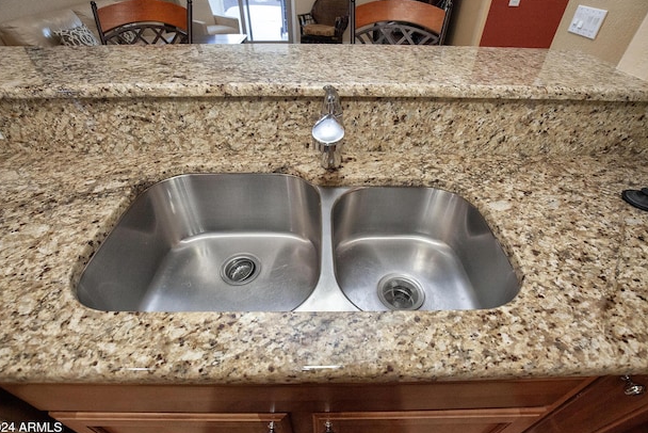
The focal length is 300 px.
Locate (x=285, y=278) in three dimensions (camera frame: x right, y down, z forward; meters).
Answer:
(-0.10, 0.16, 0.76)

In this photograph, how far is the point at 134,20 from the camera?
4.23ft

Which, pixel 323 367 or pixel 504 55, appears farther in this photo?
pixel 504 55

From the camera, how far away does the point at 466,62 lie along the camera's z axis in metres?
0.85

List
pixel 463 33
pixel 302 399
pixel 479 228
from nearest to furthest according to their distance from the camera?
pixel 302 399 → pixel 479 228 → pixel 463 33

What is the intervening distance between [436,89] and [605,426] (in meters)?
0.72

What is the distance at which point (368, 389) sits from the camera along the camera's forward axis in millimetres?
460

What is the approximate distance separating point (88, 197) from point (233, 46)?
64 centimetres

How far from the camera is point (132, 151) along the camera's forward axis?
0.78 meters

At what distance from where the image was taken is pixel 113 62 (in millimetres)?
811

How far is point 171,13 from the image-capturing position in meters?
1.32

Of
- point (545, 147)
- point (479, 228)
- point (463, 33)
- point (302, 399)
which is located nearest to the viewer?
point (302, 399)

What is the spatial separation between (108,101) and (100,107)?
0.08ft

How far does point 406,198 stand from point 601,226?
1.23 feet

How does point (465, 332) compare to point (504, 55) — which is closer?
point (465, 332)

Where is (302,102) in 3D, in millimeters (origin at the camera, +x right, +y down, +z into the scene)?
(-52, -269, 726)

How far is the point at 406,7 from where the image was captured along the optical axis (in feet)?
4.39

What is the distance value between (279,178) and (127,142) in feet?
1.30

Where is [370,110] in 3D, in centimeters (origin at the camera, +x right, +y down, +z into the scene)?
(11, -26, 74)

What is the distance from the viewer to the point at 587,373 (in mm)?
386

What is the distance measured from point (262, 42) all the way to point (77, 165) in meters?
6.16

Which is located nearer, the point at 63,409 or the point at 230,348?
the point at 230,348

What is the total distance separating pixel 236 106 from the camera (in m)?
0.73
